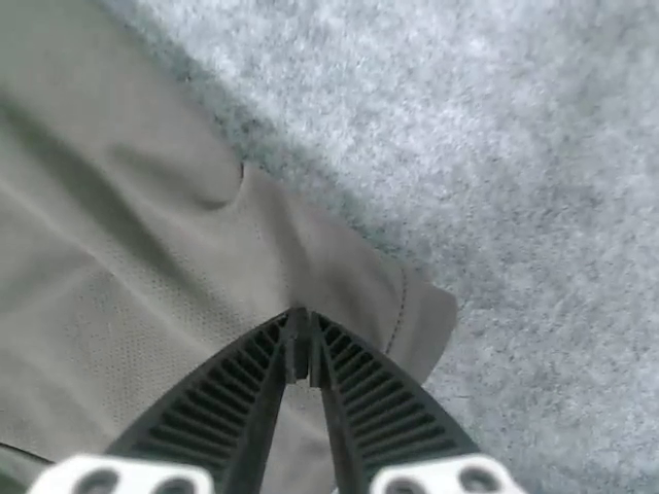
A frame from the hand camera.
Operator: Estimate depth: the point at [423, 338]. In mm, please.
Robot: The camera is 159 mm from the point at [423, 338].
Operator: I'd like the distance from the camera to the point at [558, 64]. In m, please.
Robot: About 0.151 m.
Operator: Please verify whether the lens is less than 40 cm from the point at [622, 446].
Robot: yes
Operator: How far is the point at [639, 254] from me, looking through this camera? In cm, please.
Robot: Roughly 17.1 cm from the viewpoint.
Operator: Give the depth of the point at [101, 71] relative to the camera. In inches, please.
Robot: 5.2 in from the camera.
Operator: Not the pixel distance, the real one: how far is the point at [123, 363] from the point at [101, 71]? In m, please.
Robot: About 0.090 m, straight-line.
